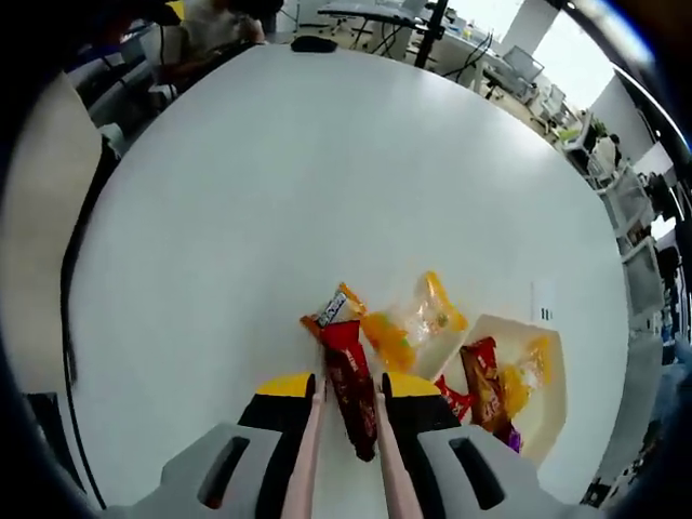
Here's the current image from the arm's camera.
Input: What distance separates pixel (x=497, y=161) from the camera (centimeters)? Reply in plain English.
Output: Maybe 26.2 centimetres.
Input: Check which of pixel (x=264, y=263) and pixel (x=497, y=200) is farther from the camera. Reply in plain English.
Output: Pixel (x=497, y=200) is the farther one.
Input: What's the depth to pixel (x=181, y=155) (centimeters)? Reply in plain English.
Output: Around 18.7 centimetres.
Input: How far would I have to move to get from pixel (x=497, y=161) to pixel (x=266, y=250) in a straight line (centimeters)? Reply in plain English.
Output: That's roughly 33.2 centimetres.
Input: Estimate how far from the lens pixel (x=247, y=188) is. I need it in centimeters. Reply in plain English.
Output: Somewhere near 18.4 centimetres.
